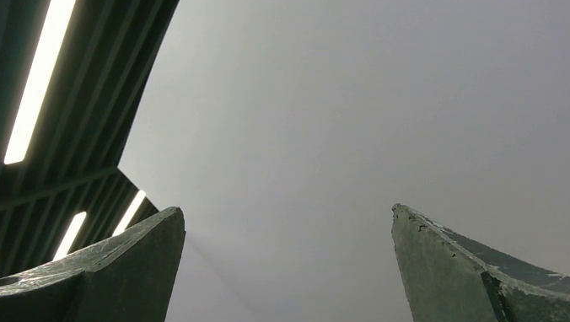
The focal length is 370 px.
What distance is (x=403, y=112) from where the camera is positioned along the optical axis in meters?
0.736

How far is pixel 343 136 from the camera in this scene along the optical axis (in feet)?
2.666

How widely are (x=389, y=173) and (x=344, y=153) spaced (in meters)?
0.107

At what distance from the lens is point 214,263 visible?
3.794 ft

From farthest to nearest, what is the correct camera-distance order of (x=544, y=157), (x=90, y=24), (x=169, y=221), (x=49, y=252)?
1. (x=49, y=252)
2. (x=90, y=24)
3. (x=544, y=157)
4. (x=169, y=221)

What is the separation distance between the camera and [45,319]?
2.53 inches

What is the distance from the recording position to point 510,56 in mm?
623

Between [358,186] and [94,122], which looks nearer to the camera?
[358,186]

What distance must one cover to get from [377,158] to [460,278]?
72.2 cm

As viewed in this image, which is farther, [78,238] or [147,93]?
[78,238]

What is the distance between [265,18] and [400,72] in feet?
1.041

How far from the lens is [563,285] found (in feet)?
0.224

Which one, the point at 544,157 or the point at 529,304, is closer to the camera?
the point at 529,304

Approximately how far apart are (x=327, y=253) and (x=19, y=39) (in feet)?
5.699

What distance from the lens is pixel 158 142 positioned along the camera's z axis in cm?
110.1

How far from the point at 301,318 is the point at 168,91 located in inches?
29.32

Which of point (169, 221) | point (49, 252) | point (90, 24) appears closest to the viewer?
point (169, 221)

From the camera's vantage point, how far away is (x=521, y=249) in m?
0.712

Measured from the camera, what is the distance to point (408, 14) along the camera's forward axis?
676 millimetres

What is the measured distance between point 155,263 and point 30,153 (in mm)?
2540

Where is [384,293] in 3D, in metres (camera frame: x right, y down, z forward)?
(0.243, 0.325, 0.884)

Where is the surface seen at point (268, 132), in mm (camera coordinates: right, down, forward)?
(-40, -69, 901)

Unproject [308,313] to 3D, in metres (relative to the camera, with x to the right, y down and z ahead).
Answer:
(0.066, 0.433, 1.030)
